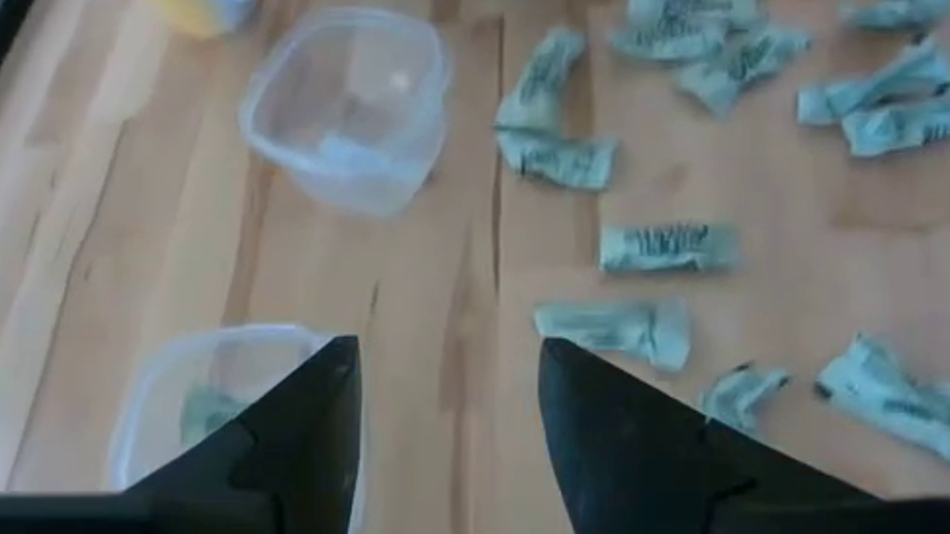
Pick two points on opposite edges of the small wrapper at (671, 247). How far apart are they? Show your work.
True size ≈ 5.4 cm
Edges: (598, 249), (737, 246)
Apparent size = √((737 − 598)² + (249 − 246)²) = 139 px
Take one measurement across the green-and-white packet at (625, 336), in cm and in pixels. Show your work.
True size ≈ 5.4 cm
Edges: (542, 336), (689, 336)
Apparent size = 689 − 542 = 147 px
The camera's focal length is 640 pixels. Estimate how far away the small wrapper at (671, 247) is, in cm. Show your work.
Distance = focal length × true size / apparent size = 640 × 5.4 / 139 = 24.9 cm
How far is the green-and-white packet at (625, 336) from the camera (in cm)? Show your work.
Distance = focal length × true size / apparent size = 640 × 5.4 / 147 = 23.5 cm
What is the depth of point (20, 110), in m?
0.419
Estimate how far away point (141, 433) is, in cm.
28.5
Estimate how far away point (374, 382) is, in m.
0.269
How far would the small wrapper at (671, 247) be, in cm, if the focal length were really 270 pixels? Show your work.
Distance = focal length × true size / apparent size = 270 × 5.4 / 139 = 10.5 cm
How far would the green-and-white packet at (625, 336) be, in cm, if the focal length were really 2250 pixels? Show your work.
Distance = focal length × true size / apparent size = 2250 × 5.4 / 147 = 82.7 cm
